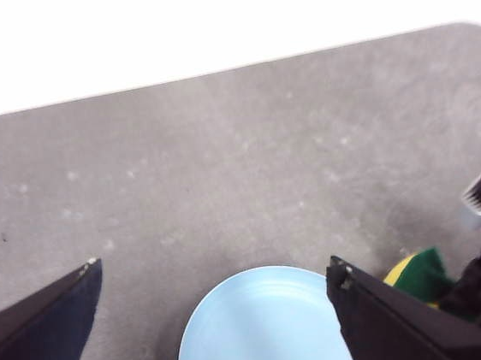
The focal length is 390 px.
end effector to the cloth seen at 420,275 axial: 21 centimeters
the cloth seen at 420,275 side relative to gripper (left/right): right
